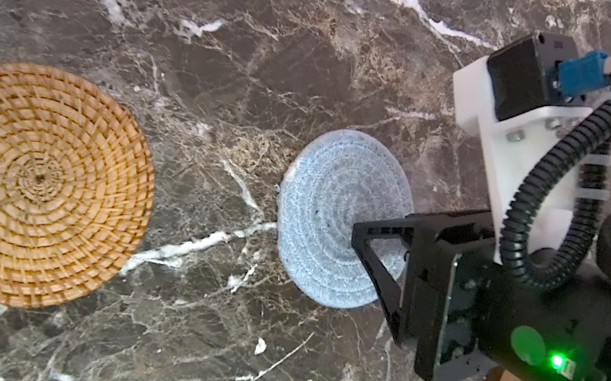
lens-to-spot at pixel <315, 59> distance ... 30.5 cm.
the spot at pixel <207, 362> distance from viewpoint ... 24.8 cm.
farther one between the spot at pixel <140, 161> and the spot at pixel <309, 285> ... The spot at pixel <309, 285>.
the spot at pixel <453, 179> depth from viewpoint ... 35.5 cm.
farther from camera (the spot at pixel <214, 19> vs the spot at pixel <65, 379>) ... The spot at pixel <214, 19>.
